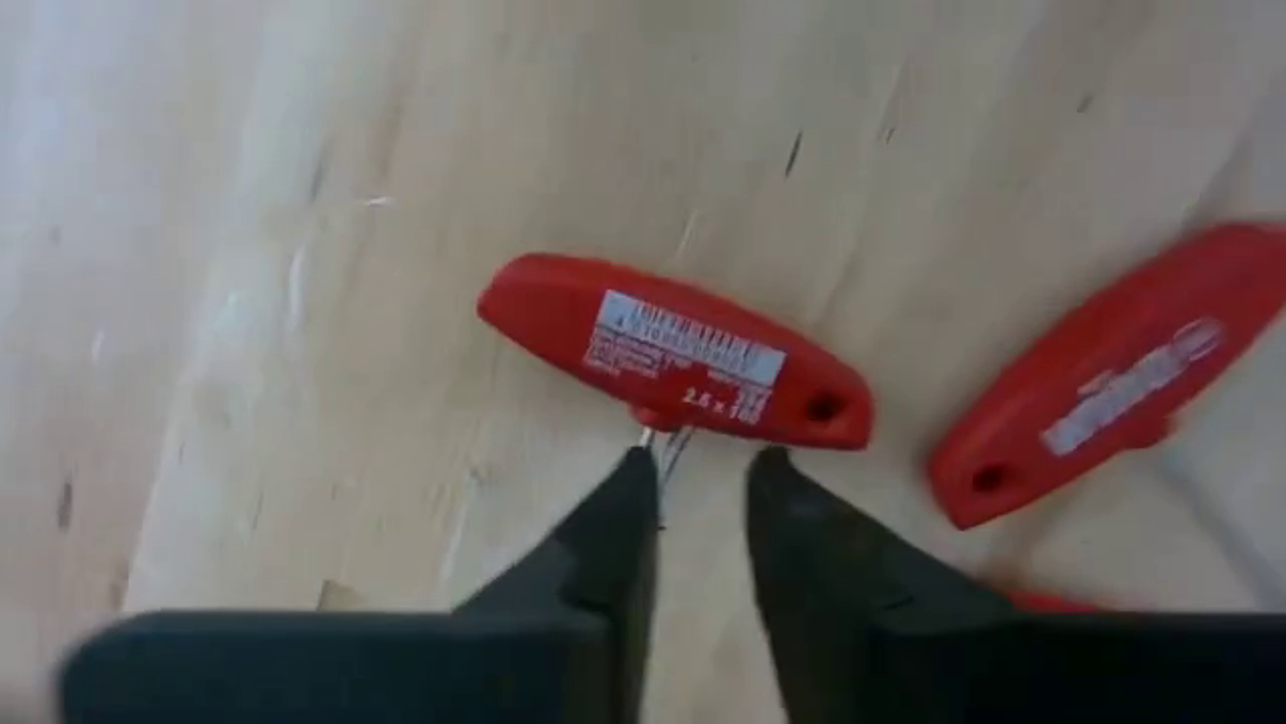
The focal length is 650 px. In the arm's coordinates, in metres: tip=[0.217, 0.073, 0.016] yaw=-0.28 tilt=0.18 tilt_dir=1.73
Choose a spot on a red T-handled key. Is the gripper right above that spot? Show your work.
Red T-handled key: at (674, 377)
Going straight down, the gripper lands at: (706, 439)
Offset right in the image ≈ -0.006 m
Offset up in the image ≈ 0.017 m
Image right, in the arm's axes = (cos(yaw), sin(yaw)) = (cos(-0.28), sin(-0.28)) = (0.961, -0.276)
Image up, in the arm's axes = (-sin(yaw), cos(yaw)) = (0.276, 0.961)
Move = offset right × image right + offset up × image up = -0.006 × (0.961, -0.276) + 0.017 × (0.276, 0.961) = (-0.001, 0.018) m
New position = tip + move = (0.217, 0.073) + (-0.001, 0.018) = (0.216, 0.091) m
Length of the move = √((-0.001)² + 0.018²) = 0.018 m
Lined up (within 0.02 m)? 0.018 < 0.02, so yes
